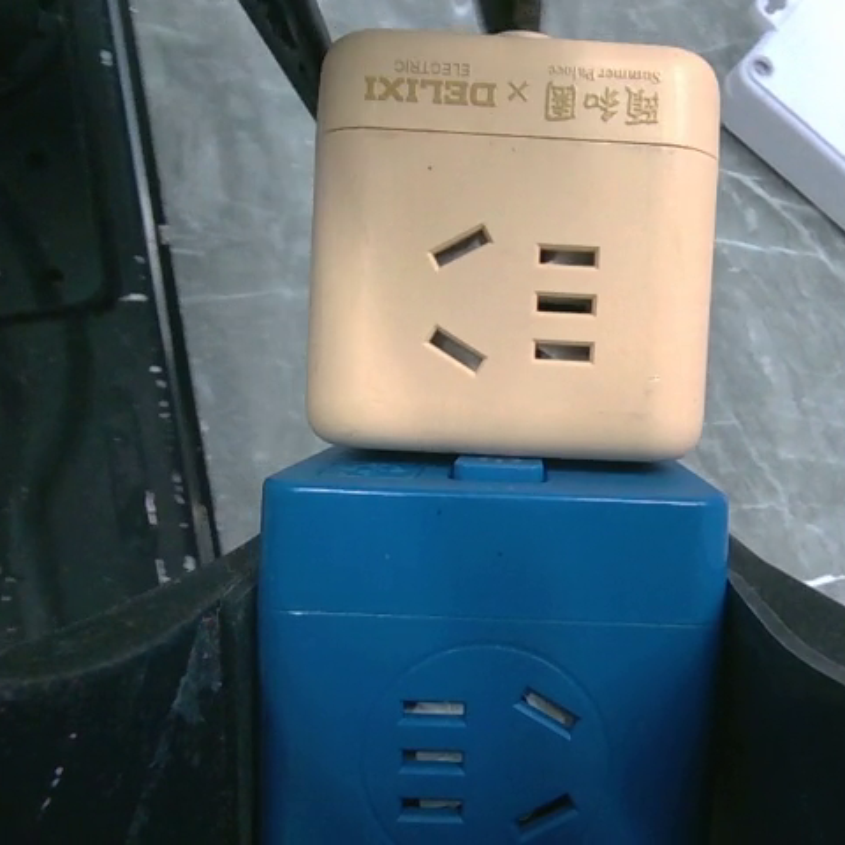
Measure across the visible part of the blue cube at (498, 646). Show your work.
Actual size ≈ 5.6 cm
Edges: (261, 646), (717, 646)
Size in pixels = 717 − 261 = 456 px
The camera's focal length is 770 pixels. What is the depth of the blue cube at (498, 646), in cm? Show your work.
Depth = focal length × actual size / size in pixels = 770 × 5.6 / 456 = 9.5 cm
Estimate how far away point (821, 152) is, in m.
0.285
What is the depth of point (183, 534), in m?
0.246
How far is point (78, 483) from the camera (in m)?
0.241
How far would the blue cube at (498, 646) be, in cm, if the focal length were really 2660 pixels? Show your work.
Depth = focal length × actual size / size in pixels = 2660 × 5.6 / 456 = 32.7 cm
